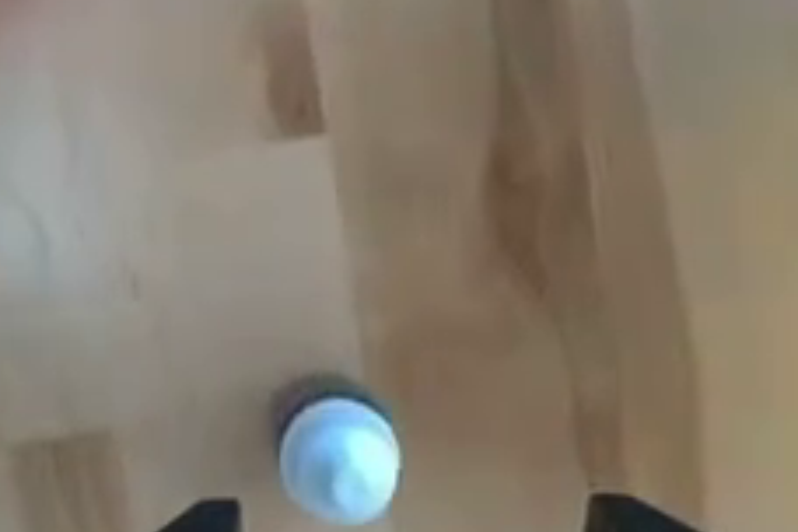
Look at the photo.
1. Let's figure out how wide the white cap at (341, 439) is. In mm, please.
18 mm.
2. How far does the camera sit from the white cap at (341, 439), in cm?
17.1 cm.
